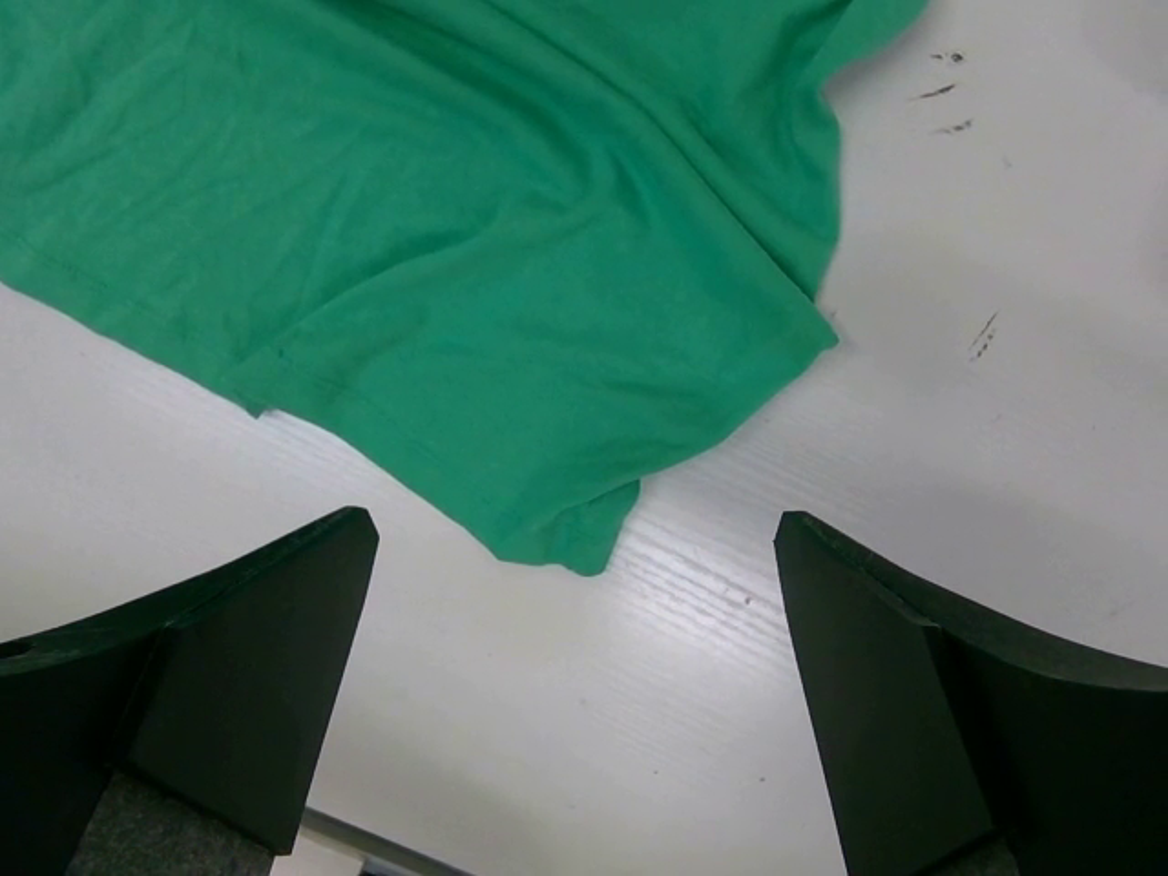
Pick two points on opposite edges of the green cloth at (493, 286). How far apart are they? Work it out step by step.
Actual size ≈ 31.6 cm
Endpoints: (11, 286), (816, 286)
Apparent size = 816 - 11 = 805 px
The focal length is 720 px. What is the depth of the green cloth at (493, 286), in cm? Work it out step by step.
Distance from the camera = focal length * actual size / apparent size = 720 * 31.6 / 805 = 28.3 cm
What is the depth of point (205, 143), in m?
0.263
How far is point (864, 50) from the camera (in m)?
0.234
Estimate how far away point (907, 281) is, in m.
0.262
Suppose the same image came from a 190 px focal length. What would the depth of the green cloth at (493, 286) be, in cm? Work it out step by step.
Distance from the camera = focal length * actual size / apparent size = 190 * 31.6 / 805 = 7.5 cm
